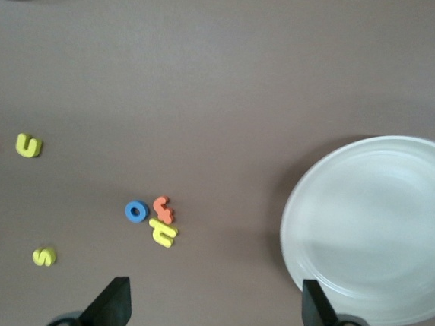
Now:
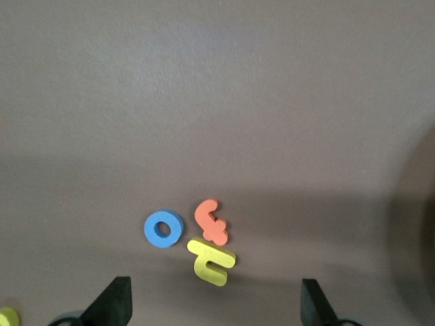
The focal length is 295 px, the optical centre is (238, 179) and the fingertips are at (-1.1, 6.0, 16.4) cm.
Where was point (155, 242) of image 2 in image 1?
[131, 219]
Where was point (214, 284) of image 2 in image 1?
[164, 246]
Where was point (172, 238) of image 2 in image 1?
[140, 217]
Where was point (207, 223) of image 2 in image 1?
[160, 211]
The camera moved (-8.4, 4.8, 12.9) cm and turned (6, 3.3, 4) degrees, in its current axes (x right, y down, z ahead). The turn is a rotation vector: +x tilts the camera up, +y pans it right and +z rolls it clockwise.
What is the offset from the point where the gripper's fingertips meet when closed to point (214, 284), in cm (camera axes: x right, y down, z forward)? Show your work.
Match in image 1: (164, 246)
Lens distortion: small
Without the rotation = (164, 246) rotated by (-6, -3.3, -4) degrees = (149, 287)
Shift in x = 149 - 214 = -65 px
Pixels from centre = 149 - 238 = -89 px
Depth = (focal length · move right - pixels from centre · move ahead) / shift = (295 · (-8.4) - (-89) · 12.9) / (-65) = (-2478 - (-1148.1)) / (-65) = -1329.9 / (-65) = 20.5 cm
Right of the camera = (x - centre x) · depth / focal length = (214 - 238) · 20.5 / 295 = -1.7 cm
Down from the camera = (y - centre y) · depth / focal length = (284 - 179) · 20.5 / 295 = 7.3 cm
From the fingertips = (right, down, depth) - fingertips = (-1.7, 7.3, 20.5) - (-1.1, 6.0, 16.4) = (-0.6, 1.3, 4.1) cm
Would the fingertips close on that exact spot? no
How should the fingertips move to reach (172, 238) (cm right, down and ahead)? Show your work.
Match in image 1: (140, 217)
Lens distortion: small
Without the rotation = (140, 217) rotated by (-6, -3.3, -4) degrees = (123, 258)
Shift in x = 123 - 172 = -49 px
Pixels from centre = 123 - 238 = -115 px
Depth = (focal length · move right - pixels from centre · move ahead) / shift = (295 · (-8.4) - (-115) · 12.9) / (-49) = (-2478 - (-1483.5)) / (-49) = -994.5 / (-49) = 20.3 cm
Right of the camera = (x - centre x) · depth / focal length = (172 - 238) · 20.3 / 295 = -4.5 cm
Down from the camera = (y - centre y) · depth / focal length = (238 - 179) · 20.3 / 295 = 4.1 cm
From the fingertips = (right, down, depth) - fingertips = (-4.5, 4.1, 20.3) - (-1.1, 6.0, 16.4) = (-3.4, -1.9, 3.9) cm
Would the fingertips close on that exact spot? no
